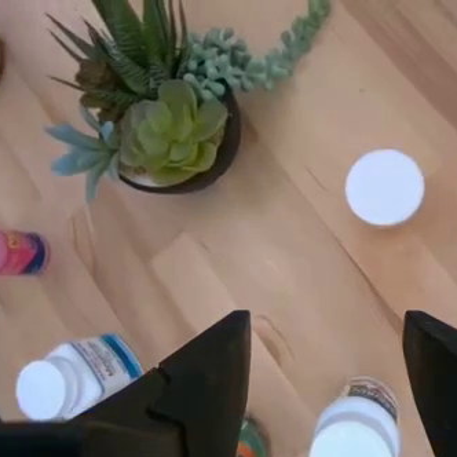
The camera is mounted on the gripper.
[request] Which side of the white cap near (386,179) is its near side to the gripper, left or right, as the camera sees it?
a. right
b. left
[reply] b
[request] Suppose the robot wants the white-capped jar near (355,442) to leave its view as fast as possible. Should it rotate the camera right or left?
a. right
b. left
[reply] b
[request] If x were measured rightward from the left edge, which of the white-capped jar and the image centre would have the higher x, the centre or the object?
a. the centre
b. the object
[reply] b
